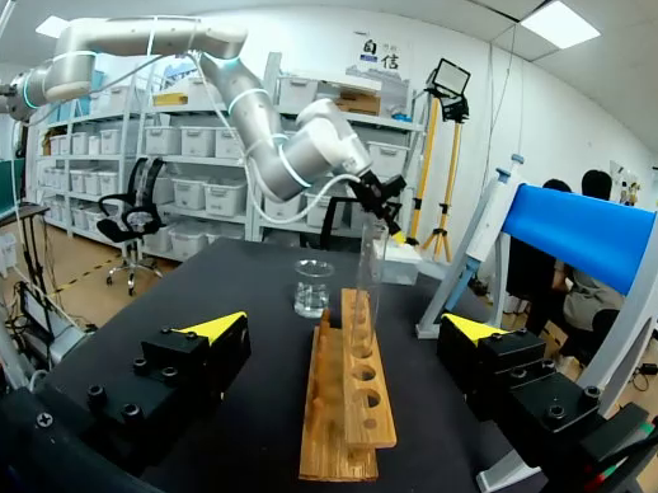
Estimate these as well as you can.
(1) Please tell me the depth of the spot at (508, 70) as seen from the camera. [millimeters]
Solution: 1803
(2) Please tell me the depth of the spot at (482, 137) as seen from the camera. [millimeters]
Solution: 2147
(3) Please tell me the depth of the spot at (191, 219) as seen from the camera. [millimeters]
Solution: 2394
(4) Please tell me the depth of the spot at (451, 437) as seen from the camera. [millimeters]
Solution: 212
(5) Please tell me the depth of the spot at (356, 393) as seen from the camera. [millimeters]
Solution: 190
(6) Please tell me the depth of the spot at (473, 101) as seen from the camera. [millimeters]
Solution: 2045
